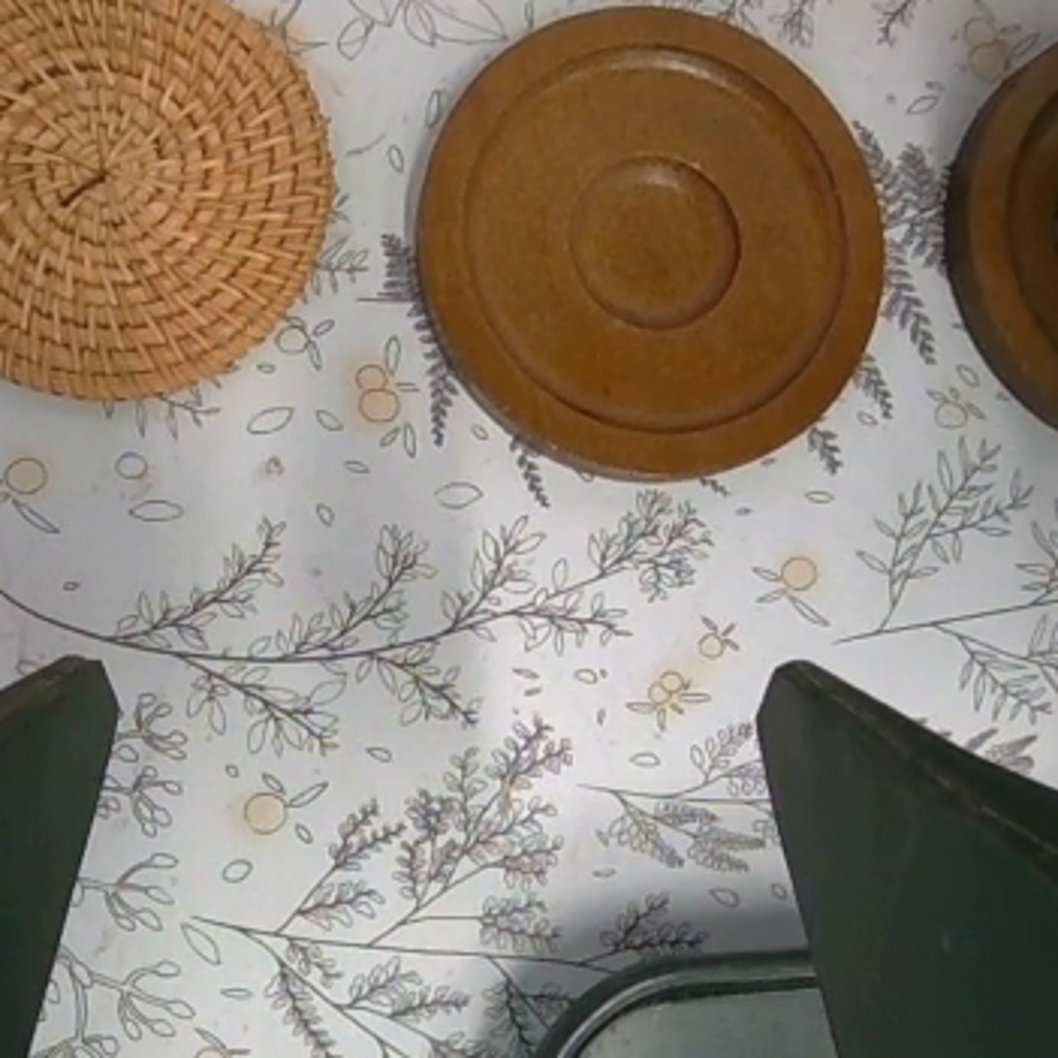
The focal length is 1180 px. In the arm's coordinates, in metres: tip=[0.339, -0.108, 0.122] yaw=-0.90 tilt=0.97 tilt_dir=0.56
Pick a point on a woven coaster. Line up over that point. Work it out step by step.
Woven coaster: pixel (97, 173)
Spot straight below the gripper: (361, 662)
Offset right in the image: about -0.059 m
Offset up in the image: about 0.104 m
Image right, in the arm's axes = (cos(yaw), sin(yaw)) = (cos(-0.90), sin(-0.90)) = (0.622, -0.783)
Image up, in the arm's axes = (-sin(yaw), cos(yaw)) = (0.783, 0.622)
Move = offset right * image right + offset up * image up = -0.059 * (0.622, -0.783) + 0.104 * (0.783, 0.622) = (0.045, 0.111) m
Goal = tip + move = (0.339, -0.108) + (0.045, 0.111) = (0.384, 0.003) m
Length of the move = sqrt(0.045^2 + 0.111^2) = 0.120 m
Lined up already (within 0.02 m)? 0.120 >= 0.02, so no
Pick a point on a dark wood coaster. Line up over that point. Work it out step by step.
Dark wood coaster: pixel (652, 233)
Spot straight below the gripper: (361, 662)
Offset right in the image: about 0.065 m
Offset up in the image: about 0.098 m
Image right, in the arm's axes = (cos(yaw), sin(yaw)) = (cos(-0.90), sin(-0.90)) = (0.622, -0.783)
Image up, in the arm's axes = (-sin(yaw), cos(yaw)) = (0.783, 0.622)
Move = offset right * image right + offset up * image up = 0.065 * (0.622, -0.783) + 0.098 * (0.783, 0.622) = (0.117, 0.010) m
Goal = tip + move = (0.339, -0.108) + (0.117, 0.010) = (0.456, -0.098) m
Length of the move = sqrt(0.117^2 + 0.010^2) = 0.117 m
Lined up already (within 0.02 m)? 0.117 >= 0.02, so no
